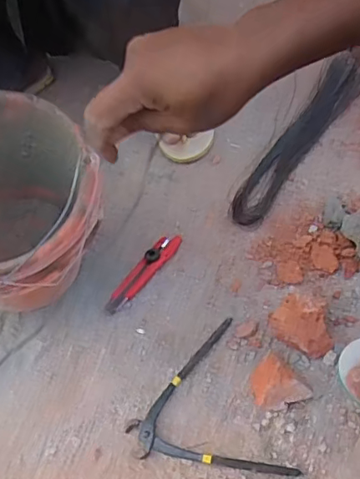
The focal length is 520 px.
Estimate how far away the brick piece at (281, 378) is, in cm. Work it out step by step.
Opposite edges: (268, 352), (308, 398)
Physical size across the line of sight: about 8.0 cm
Size in the image = sqrt((308 - 268)^2 + (398 - 352)^2) = 61 px
Depth = focal length * physical size / size in the image = 520 * 8.0 / 61 = 68.2 cm
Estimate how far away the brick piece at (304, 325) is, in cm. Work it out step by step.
Opposite edges: (308, 293), (308, 356)
Physical size across the line of sight: about 8.8 cm
Size in the image = 356 - 293 = 63 px
Depth = focal length * physical size / size in the image = 520 * 8.8 / 63 = 72.6 cm
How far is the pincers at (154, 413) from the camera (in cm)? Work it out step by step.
Opposite edges: (228, 317), (299, 476)
Physical size across the line of sight: about 22.4 cm
Size in the image = sqrt((299 - 228)^2 + (476 - 317)^2) = 174 px
Depth = focal length * physical size / size in the image = 520 * 22.4 / 174 = 66.9 cm
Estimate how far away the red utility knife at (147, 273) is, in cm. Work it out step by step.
Opposite edges: (178, 235), (106, 311)
Physical size across the line of sight: about 15.8 cm
Size in the image = sqrt((178 - 106)^2 + (311 - 235)^2) = 105 px
Depth = focal length * physical size / size in the image = 520 * 15.8 / 105 = 78.2 cm
